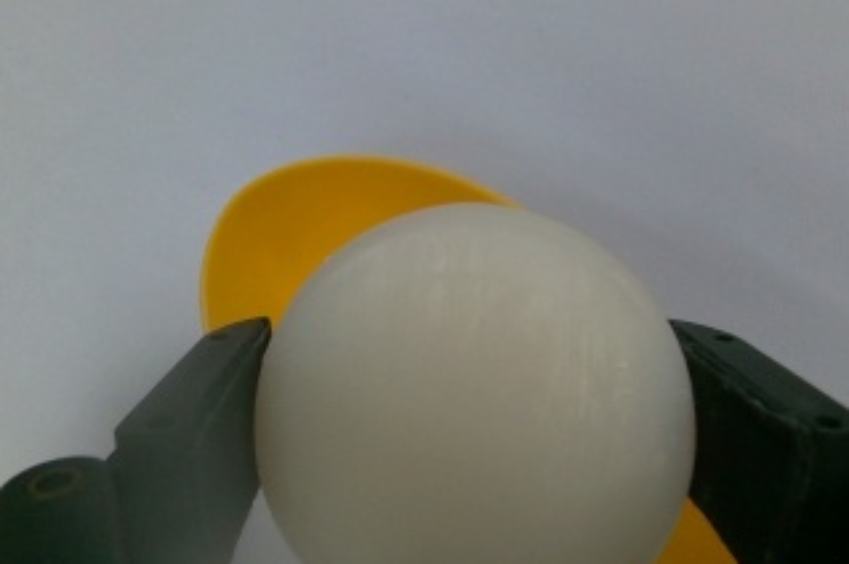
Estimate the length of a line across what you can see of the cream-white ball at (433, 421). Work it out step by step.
True size ≈ 6.2 cm
Endpoints: (256, 421), (693, 421)
Size in the image = 693 - 256 = 437 px
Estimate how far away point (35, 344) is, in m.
0.189
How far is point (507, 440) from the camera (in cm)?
7.3
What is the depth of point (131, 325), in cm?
18.6
